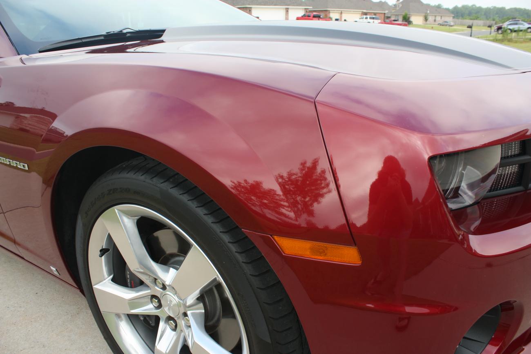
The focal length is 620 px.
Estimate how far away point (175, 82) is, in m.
1.496
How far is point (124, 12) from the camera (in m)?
2.376
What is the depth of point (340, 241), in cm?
131.0
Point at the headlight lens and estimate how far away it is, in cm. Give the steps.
Location: (466, 174)
Edges: (441, 189), (500, 153)
Size in pixels = √((500 - 441)² + (189 - 153)²) = 69 px
Physical size ≈ 15.1 cm
Distance from the camera = focal length · physical size / size in pixels = 620 · 15.1 / 69 = 135.7 cm
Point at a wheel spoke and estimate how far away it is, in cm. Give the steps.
Location: (132, 245)
Edges: (107, 210), (158, 279)
Size in pixels = √((158 - 107)² + (279 - 210)²) = 86 px
Physical size ≈ 22.8 cm
Distance from the camera = focal length · physical size / size in pixels = 620 · 22.8 / 86 = 164.4 cm
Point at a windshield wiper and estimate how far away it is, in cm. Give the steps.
Location: (104, 39)
Edges: (39, 50), (165, 30)
Size in pixels = √((165 - 39)² + (50 - 30)²) = 128 px
Physical size ≈ 45.3 cm
Distance from the camera = focal length · physical size / size in pixels = 620 · 45.3 / 128 = 219.4 cm
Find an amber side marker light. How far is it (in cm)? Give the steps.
Location: (318, 250)
Edges: (275, 240), (361, 257)
Size in pixels = √((361 - 275)² + (257 - 240)²) = 88 px
Physical size ≈ 19.0 cm
Distance from the camera = focal length · physical size / size in pixels = 620 · 19.0 / 88 = 133.9 cm
